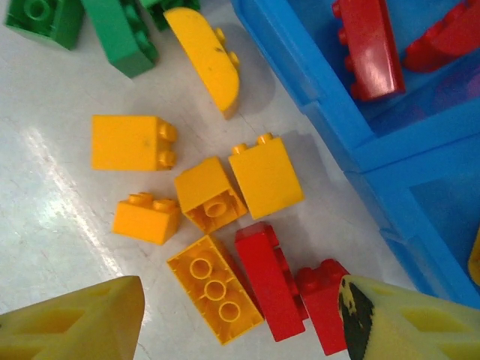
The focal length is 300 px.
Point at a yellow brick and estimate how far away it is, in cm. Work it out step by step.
Position in the image: (127, 142)
Edge pixels: (92, 142), (172, 143)
Size in the image = √((172 - 92)² + (143 - 142)²) = 80 px
Real size ≈ 4.6 cm
Depth = focal length × real size / size in the image = 300 × 4.6 / 80 = 17.2 cm
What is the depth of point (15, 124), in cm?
20.2
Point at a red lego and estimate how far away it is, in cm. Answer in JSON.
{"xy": [265, 265], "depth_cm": 16.8}
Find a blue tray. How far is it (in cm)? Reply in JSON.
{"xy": [373, 139], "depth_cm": 13.1}
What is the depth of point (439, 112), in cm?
10.3
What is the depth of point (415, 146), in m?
0.11
